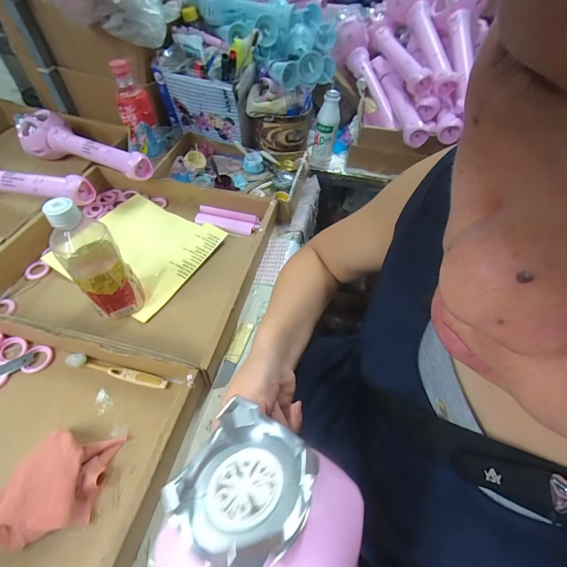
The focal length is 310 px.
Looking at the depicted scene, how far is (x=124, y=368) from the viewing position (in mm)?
404

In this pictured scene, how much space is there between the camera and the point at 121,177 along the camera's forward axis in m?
0.611

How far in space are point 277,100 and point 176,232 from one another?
34.7 centimetres

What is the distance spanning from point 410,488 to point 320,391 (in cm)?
20.1

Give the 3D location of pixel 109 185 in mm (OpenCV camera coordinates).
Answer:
(-356, -201, 629)

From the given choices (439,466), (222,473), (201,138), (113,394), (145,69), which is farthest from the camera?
(201,138)

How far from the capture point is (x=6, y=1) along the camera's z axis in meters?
0.552

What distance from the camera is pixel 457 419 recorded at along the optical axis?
0.229m

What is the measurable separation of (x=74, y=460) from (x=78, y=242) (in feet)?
0.849

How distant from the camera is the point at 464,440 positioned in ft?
0.717

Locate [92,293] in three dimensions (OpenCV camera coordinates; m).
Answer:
(-0.248, 0.013, 0.401)

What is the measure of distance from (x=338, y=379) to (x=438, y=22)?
889mm

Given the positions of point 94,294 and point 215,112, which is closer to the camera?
point 94,294

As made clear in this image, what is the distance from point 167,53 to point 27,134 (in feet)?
1.083

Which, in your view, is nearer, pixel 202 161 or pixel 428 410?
pixel 428 410

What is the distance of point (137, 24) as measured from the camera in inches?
21.29

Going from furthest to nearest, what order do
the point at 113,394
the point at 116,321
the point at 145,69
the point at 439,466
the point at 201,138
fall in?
the point at 201,138, the point at 145,69, the point at 116,321, the point at 113,394, the point at 439,466

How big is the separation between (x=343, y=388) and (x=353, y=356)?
2.60 inches

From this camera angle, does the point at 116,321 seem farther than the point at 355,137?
No

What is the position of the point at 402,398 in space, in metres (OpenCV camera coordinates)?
(0.105, 0.102, 0.272)

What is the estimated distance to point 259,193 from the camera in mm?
667

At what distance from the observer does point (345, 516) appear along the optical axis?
0.156 metres

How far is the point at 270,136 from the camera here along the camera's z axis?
67.8cm
